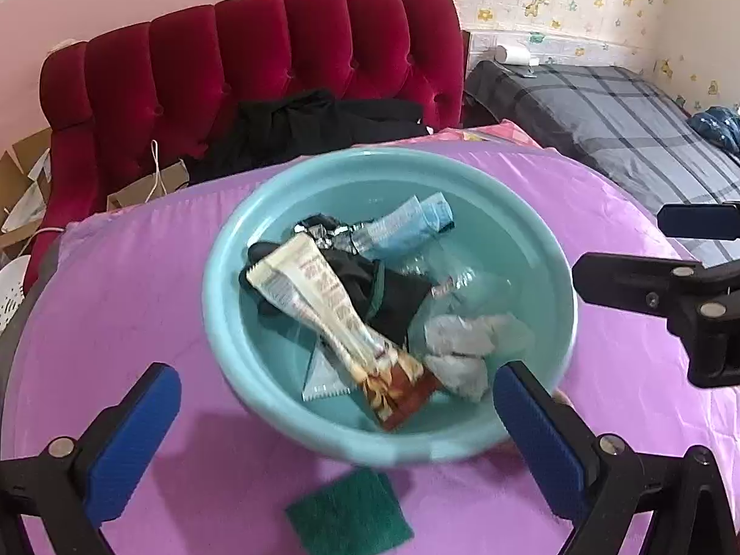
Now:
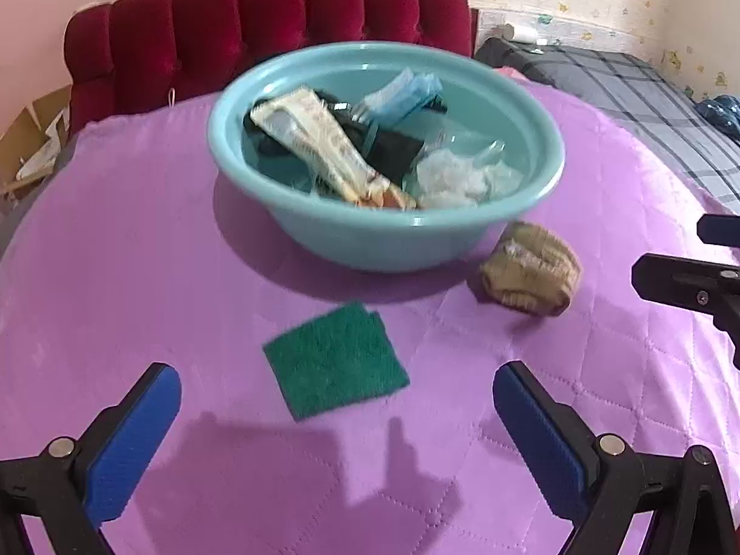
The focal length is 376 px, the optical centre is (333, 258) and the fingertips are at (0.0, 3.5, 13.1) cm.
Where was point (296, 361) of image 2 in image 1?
[316, 526]
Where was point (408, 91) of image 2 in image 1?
[416, 228]
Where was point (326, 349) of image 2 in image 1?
[341, 516]
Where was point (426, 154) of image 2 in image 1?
[433, 300]
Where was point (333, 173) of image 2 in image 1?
[340, 351]
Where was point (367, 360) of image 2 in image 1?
[378, 523]
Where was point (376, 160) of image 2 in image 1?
[383, 321]
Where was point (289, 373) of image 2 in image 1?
[311, 537]
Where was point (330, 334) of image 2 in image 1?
[344, 501]
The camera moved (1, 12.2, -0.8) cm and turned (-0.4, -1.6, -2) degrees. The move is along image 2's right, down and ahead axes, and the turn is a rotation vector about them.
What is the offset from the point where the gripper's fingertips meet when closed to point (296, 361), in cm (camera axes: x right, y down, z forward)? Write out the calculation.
Same point in image 1: (316, 526)
Lens distortion: too large to triangulate
Depth ≈ 22.4 cm
Right of the camera ≈ -2.3 cm
Down from the camera ≈ 6.3 cm
From the fingertips = (right, down, depth) - fingertips = (-2.3, 6.3, 22.4) - (0.0, 3.5, 13.1) = (-2.3, 2.8, 9.3) cm
Between the fingers? no
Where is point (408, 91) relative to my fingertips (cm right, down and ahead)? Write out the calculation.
Same point in image 1: (416, 228)
Lens distortion: too large to triangulate
Depth ≈ 30.2 cm
Right of the camera ≈ 6.6 cm
Down from the camera ≈ -14.6 cm
From the fingertips = (right, down, depth) - fingertips = (6.6, -14.6, 30.2) - (0.0, 3.5, 13.1) = (6.6, -18.1, 17.1) cm
Between the fingers? no
